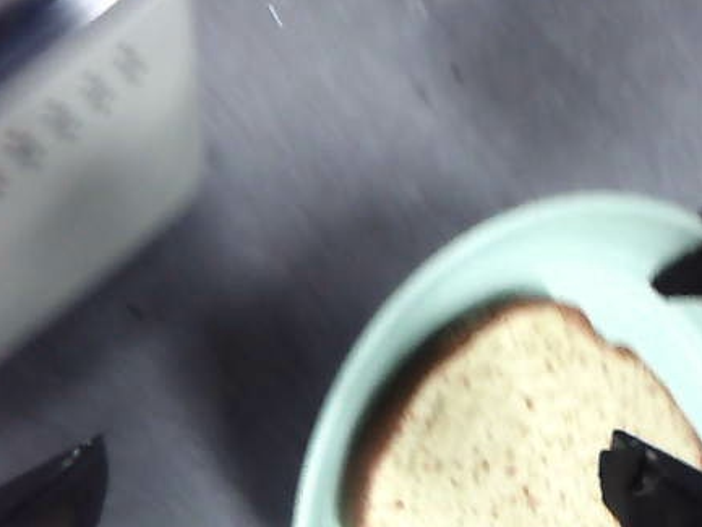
- the depth at the plate at column 589, row 244?
a: 0.10 meters
b: 0.44 meters
c: 0.21 meters
d: 0.05 meters
- c
- How far from the camera would you say the surface at column 256, row 487 is?
a: 0.34 meters
b: 0.20 meters
- a
- Could you tell me how far apart the plate at column 589, row 244 and the surface at column 680, row 495 really are?
a: 0.16 meters
b: 0.11 meters
- b
- Report the depth value at the surface at column 385, row 414.
a: 0.05 meters
b: 0.19 meters
c: 0.40 meters
d: 0.09 meters
- b
- Need the closer of the surface at column 680, row 495 and the surface at column 323, row 383 to the camera.
a: the surface at column 680, row 495
b: the surface at column 323, row 383
- a
